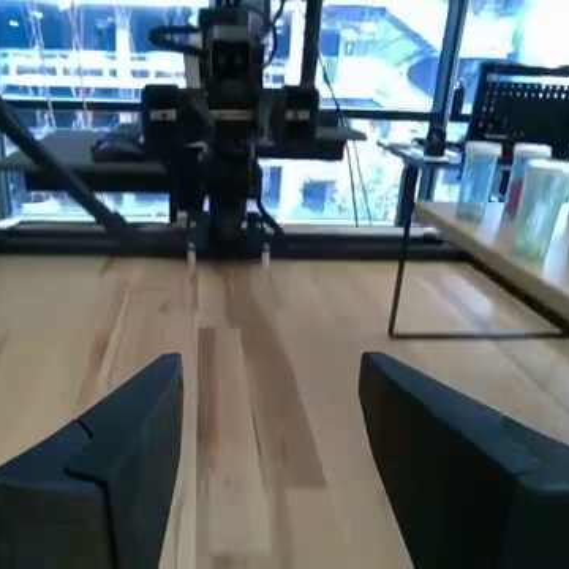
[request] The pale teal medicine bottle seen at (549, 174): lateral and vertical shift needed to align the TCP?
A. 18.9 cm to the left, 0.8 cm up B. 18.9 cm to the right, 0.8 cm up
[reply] B. 18.9 cm to the right, 0.8 cm up
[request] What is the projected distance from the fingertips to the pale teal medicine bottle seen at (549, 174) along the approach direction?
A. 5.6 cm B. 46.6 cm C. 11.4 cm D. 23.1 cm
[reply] D. 23.1 cm
